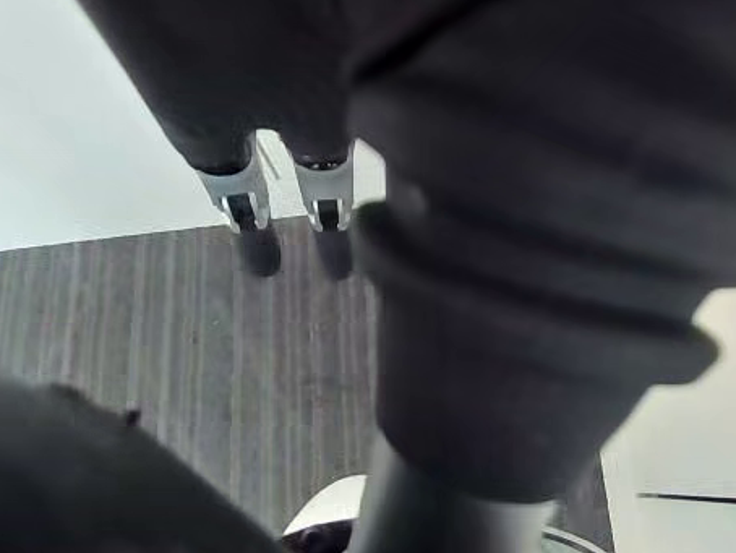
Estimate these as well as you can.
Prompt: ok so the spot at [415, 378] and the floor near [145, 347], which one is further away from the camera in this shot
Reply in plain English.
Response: The floor near [145, 347] sits farther back.

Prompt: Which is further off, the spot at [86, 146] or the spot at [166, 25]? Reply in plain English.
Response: The spot at [86, 146] is further away.

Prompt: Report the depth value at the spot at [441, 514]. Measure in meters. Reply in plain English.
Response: Looks like 0.081 meters.

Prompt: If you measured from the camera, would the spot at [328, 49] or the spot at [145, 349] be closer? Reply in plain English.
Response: The spot at [328, 49], it seems.

